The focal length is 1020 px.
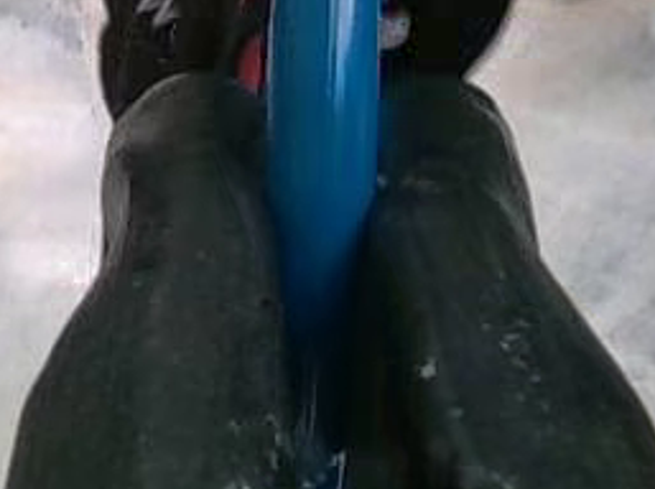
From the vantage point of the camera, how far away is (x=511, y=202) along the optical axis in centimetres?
8.1

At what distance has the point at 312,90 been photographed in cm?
7.6

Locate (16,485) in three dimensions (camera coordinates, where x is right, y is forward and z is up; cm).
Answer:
(-1.8, 6.1, -1.4)

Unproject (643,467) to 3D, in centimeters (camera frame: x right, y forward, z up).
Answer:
(1.8, 6.4, -1.3)

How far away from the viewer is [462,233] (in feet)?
0.242

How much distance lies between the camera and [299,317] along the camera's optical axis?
7.9 cm

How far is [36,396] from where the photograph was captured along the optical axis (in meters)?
0.065

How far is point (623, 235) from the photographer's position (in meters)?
0.974

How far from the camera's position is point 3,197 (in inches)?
34.82

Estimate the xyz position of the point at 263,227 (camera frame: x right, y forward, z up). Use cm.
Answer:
(-0.5, 7.5, 0.1)

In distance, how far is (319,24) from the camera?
75 mm

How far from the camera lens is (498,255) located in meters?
0.073
